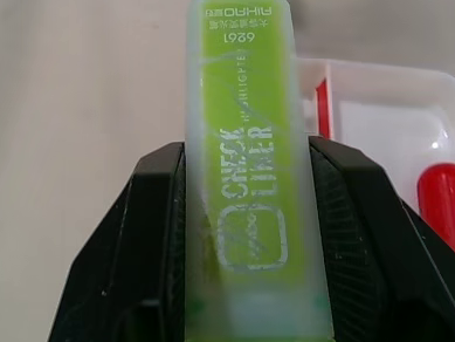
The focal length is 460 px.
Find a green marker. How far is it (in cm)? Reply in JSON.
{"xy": [257, 301], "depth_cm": 7.5}
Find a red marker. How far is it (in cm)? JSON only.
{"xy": [450, 203], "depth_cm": 13.7}
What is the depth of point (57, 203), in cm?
14.4
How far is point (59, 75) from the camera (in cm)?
16.2
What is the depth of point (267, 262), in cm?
7.7
